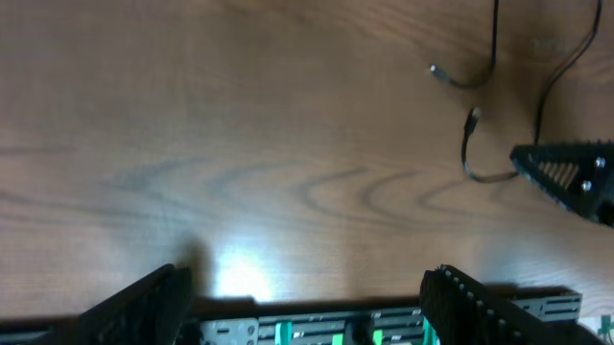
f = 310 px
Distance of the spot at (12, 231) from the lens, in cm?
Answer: 34.4
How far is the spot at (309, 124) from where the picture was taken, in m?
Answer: 0.416
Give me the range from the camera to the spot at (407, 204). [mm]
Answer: 470
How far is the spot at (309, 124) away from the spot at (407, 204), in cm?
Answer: 19.3
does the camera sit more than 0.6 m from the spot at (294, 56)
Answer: No.
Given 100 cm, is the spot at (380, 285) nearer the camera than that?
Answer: Yes.
